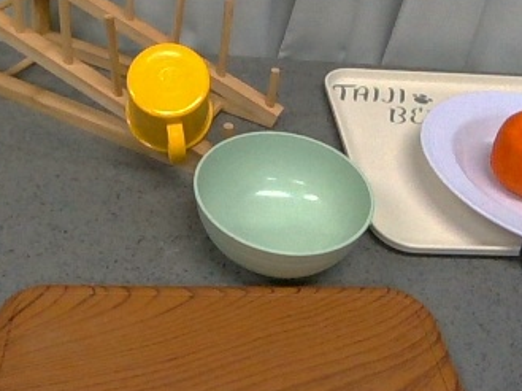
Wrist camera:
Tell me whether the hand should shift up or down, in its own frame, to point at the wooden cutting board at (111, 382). down
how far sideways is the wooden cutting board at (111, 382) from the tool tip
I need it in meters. left by 0.061 meters
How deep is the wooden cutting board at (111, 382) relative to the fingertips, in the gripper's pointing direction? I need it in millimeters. roughly 175 millimeters
